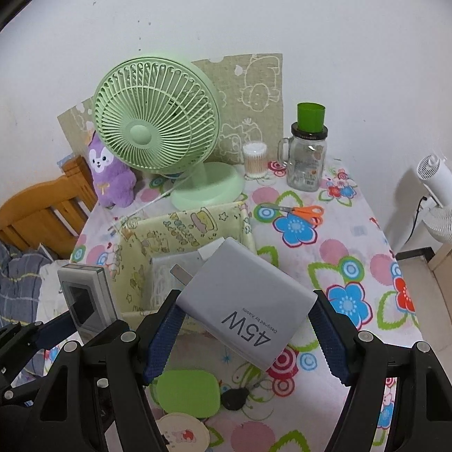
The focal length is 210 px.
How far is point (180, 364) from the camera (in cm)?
25.8
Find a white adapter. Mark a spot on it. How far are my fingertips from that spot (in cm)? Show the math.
Where the fingertips would meet: pixel (248, 297), depth: about 12.9 cm
White adapter: pixel (253, 306), depth: about 9.5 cm
Forward = object depth - fingertip depth = 9.5 - 12.9 = -3.4 cm
Right of the fingertips: about 0.2 cm
Down from the fingertips: about -0.5 cm
Total distance = sqrt(forward^2 + right^2 + down^2) = sqrt((-3.4)^2 + 0.2^2 + (-0.5)^2) = 3.4 cm
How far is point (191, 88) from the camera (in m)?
0.214
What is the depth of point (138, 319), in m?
0.209
